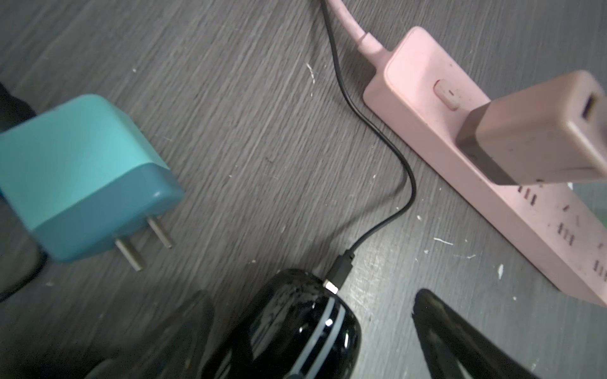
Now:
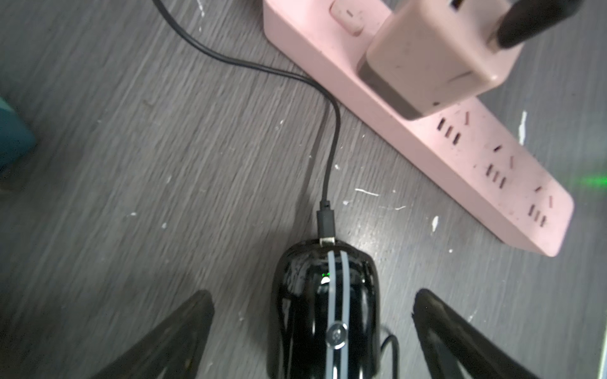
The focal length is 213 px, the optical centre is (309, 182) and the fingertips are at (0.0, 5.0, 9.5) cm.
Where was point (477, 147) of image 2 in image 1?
[550, 207]
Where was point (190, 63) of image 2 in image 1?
[303, 124]
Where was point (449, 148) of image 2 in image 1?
[527, 208]
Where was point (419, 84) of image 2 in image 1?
[528, 164]
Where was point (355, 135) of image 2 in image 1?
[433, 189]
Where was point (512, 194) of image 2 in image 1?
[580, 250]
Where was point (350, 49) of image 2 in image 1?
[449, 122]
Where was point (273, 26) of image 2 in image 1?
[380, 97]
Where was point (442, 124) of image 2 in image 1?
[522, 188]
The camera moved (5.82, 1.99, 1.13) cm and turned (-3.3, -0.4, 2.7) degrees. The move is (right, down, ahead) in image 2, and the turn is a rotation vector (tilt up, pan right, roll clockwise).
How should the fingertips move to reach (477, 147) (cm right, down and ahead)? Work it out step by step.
Match in image 1: (550, 207)
Lens distortion: small
With the camera's turn undone = (550, 207) rotated by (3.3, 0.4, -2.7) degrees = (553, 183)
Parallax in x = 553 − 477 = 76 px
Pixels from centre = 553 − 309 = 244 px
Depth = (focal length × move right − pixels from centre × move ahead) / parallax = (213 × 5.82 − 244 × 1.13) / 76 = (1239.66 − 275.72) / 76 = 963.94 / 76 = 12.7 cm
Right of the camera = (x − centre x) × depth / focal length = (477 − 309) × 12.7 / 213 = 10.0 cm
Down from the camera = (y − centre y) × depth / focal length = (147 − 182) × 12.7 / 213 = -2.1 cm
Offset = (right, down, depth) − fingertips = (10.0, -2.1, 12.7) − (0.0, 5.0, 9.5) = (10.0, -7.1, 3.2) cm
Is that point where the fingertips would close? no
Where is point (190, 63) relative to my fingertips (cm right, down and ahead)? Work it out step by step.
Match in image 1: (303, 124)
Lens distortion: small
With the camera's turn undone = (303, 124) rotated by (3.3, 0.4, -2.7) degrees = (301, 111)
Parallax in x = 301 − 190 = 111 px
Pixels from centre = 301 − 309 = -8 px
Depth = (focal length × move right − pixels from centre × move ahead) / parallax = (213 × 5.82 − (-8) × 1.13) / 111 = (1239.66 − (-9.04)) / 111 = 1248.7 / 111 = 11.2 cm
Right of the camera ≈ -6.2 cm
Down from the camera ≈ -5.9 cm
Offset = (right, down, depth) − fingertips = (-6.2, -5.9, 11.2) − (0.0, 5.0, 9.5) = (-6.2, -10.9, 1.7) cm
Is that point where the fingertips would close? no
